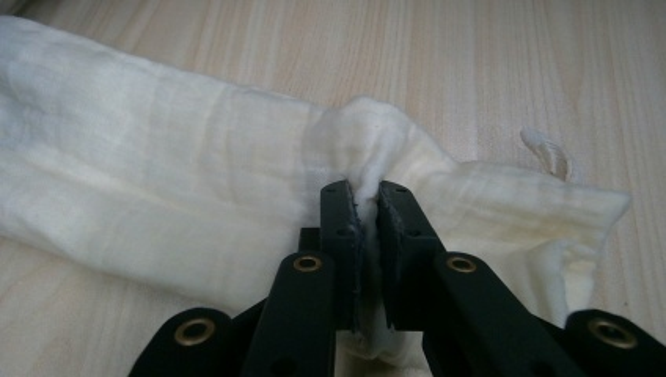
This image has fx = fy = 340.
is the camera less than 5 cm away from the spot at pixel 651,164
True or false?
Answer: False
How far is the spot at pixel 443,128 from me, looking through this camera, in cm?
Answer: 13.2 cm
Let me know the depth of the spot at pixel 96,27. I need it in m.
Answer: 0.153 m
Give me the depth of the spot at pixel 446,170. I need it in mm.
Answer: 103 mm
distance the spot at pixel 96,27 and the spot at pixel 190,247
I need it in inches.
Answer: 5.0 in
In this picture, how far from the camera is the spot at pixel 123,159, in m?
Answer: 0.101 m
